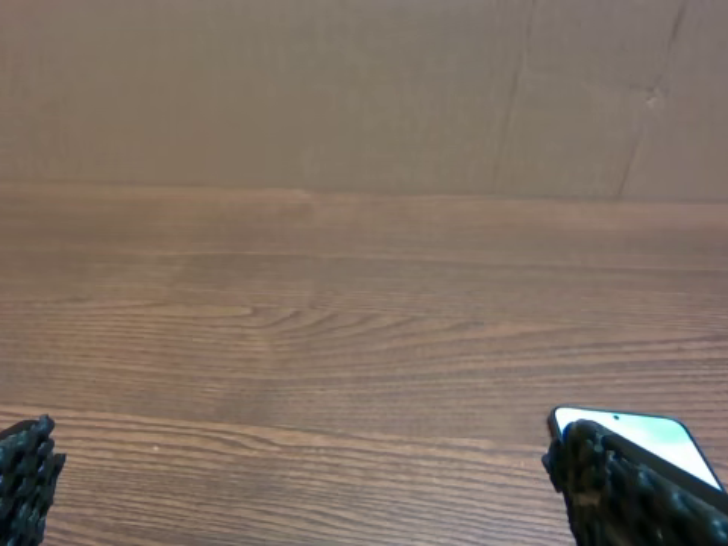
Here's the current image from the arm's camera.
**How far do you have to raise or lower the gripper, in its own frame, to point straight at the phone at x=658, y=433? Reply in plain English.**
Shift 13.7 cm down.

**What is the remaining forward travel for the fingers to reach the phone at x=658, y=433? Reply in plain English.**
14.5 cm ahead.

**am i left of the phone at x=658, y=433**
Yes

